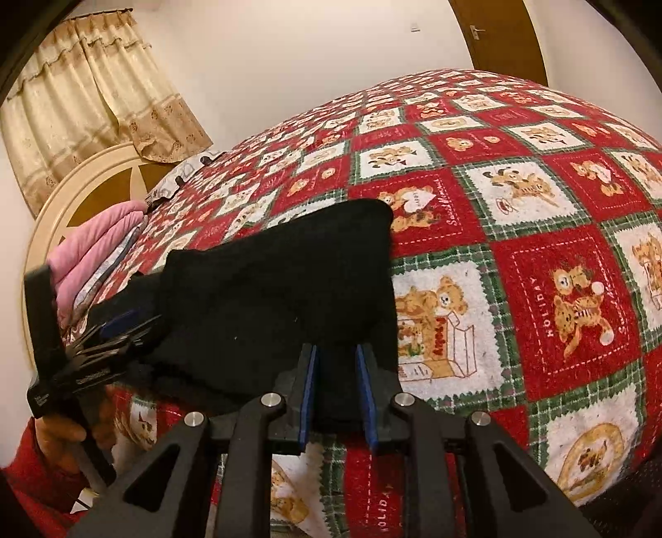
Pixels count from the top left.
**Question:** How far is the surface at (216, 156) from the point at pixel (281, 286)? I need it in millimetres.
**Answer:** 1554

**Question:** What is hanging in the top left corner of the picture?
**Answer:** Beige curtains

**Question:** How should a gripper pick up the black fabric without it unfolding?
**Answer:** Pinch all layers together, lift slowly

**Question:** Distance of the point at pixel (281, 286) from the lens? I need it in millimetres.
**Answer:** 156

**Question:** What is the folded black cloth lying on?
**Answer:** A bed with a patterned cover

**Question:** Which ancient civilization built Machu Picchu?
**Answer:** The Inca

